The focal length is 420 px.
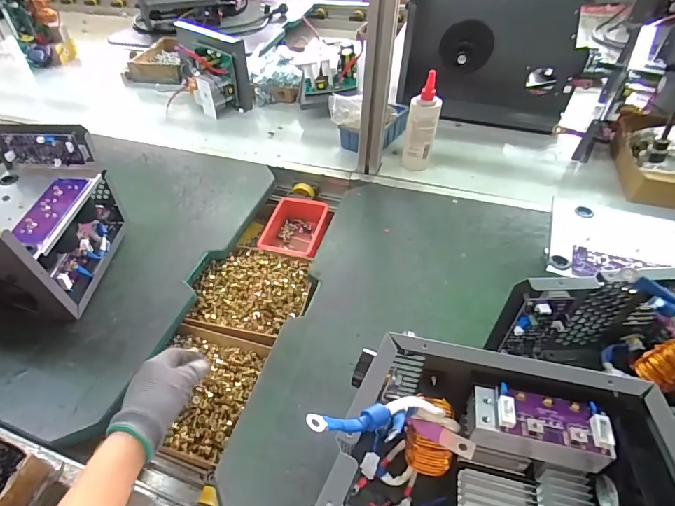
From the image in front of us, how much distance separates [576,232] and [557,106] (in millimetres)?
458

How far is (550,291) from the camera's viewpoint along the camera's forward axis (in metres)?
0.43

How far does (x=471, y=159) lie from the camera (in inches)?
33.24

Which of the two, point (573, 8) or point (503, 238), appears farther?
point (573, 8)

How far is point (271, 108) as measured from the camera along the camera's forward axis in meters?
1.02

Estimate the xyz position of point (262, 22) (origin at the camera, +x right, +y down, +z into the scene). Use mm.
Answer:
(-273, -825, 1472)

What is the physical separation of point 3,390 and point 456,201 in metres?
0.73

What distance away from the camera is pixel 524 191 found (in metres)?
0.77

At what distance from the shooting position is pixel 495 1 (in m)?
0.89

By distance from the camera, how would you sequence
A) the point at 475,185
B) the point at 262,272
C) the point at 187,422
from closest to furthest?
the point at 187,422 → the point at 262,272 → the point at 475,185

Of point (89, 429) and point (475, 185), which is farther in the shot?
point (475, 185)

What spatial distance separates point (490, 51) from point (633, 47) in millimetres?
238

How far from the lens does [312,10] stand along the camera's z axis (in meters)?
1.59

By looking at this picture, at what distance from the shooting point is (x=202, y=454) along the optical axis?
0.47 metres

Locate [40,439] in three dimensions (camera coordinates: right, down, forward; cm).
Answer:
(-33.4, 21.0, 43.2)

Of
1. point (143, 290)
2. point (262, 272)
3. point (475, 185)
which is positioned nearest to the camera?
point (143, 290)

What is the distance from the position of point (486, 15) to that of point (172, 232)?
2.531 ft

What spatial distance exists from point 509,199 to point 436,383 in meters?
0.46

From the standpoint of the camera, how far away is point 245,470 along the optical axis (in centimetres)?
42.3

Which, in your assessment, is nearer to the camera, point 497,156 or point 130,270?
point 130,270

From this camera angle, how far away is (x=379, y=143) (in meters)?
0.77

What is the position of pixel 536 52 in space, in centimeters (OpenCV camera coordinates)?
(40.0, -40.9, 90.6)

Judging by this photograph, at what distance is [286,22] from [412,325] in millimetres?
1312
